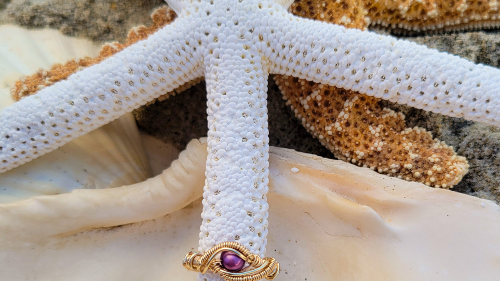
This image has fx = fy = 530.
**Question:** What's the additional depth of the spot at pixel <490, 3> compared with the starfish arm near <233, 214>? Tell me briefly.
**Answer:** Around 1.1 in, I think.

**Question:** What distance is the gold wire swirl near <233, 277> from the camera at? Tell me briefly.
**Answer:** Close to 4.4 in.

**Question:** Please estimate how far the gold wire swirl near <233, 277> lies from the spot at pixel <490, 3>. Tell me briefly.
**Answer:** 4.0 in or so.

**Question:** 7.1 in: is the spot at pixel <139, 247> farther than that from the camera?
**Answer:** no

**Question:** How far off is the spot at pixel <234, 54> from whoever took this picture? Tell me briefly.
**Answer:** About 4.9 in.

